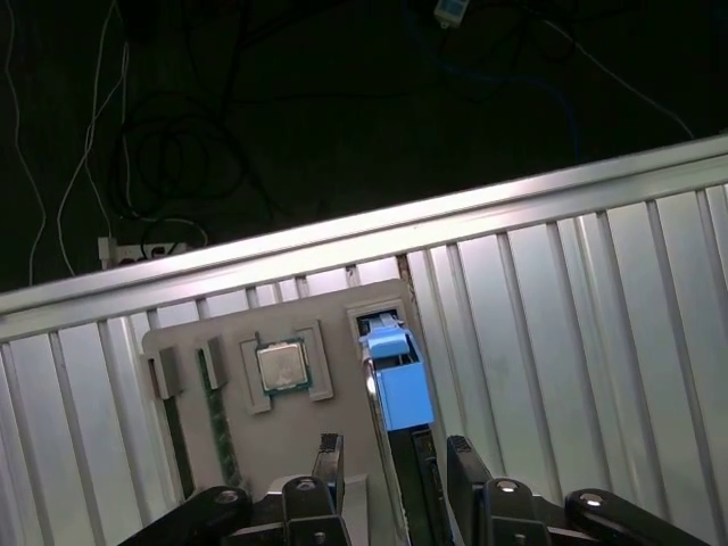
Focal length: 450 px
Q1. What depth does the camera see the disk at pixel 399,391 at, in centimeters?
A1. approximately 19.0 cm

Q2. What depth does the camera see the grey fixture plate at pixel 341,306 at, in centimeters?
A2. approximately 34.2 cm

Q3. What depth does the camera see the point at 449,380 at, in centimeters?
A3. approximately 34.9 cm

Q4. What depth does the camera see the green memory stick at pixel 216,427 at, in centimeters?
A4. approximately 32.1 cm

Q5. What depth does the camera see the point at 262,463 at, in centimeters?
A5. approximately 34.2 cm

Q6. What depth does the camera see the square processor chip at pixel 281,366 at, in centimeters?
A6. approximately 32.9 cm

